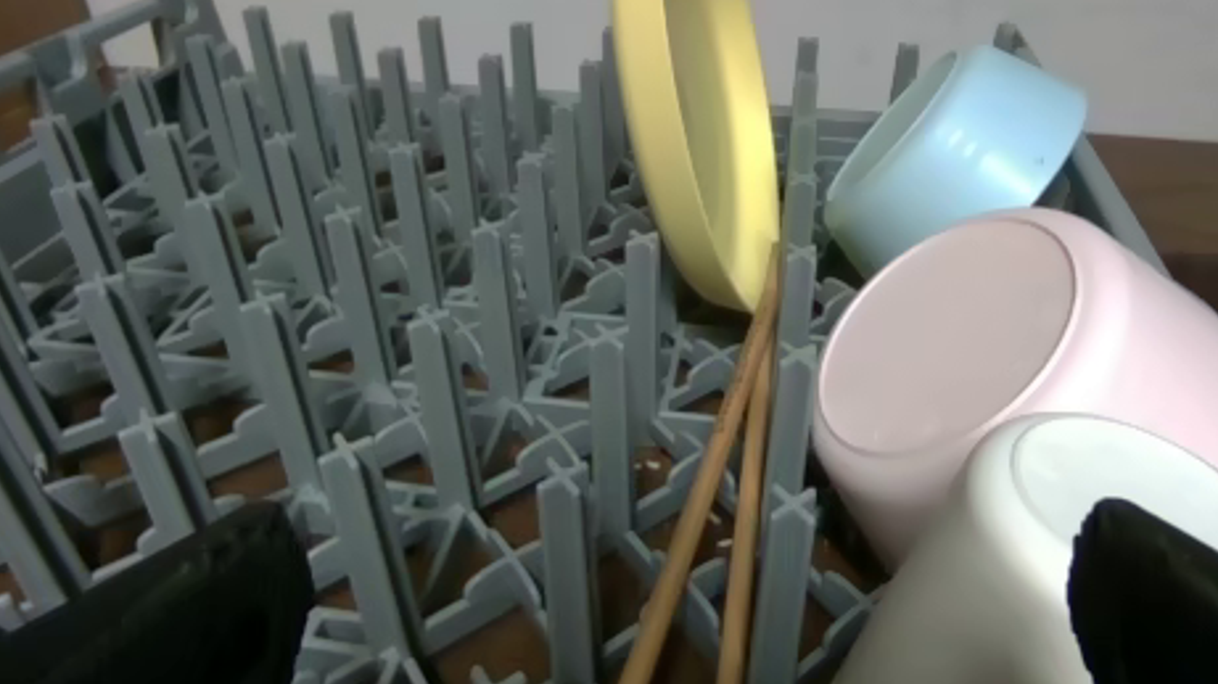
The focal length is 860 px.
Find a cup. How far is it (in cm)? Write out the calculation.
Pixel: (963, 154)
Edges: (855, 262), (1045, 71)
Size in pixels = sqrt((1045 - 855)**2 + (262 - 71)**2) = 269 px
Real size ~ 10.2 cm
Distance = focal length * real size / size in pixels = 860 * 10.2 / 269 = 32.6 cm
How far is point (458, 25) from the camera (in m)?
0.621
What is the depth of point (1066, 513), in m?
0.143
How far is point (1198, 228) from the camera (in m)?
0.484
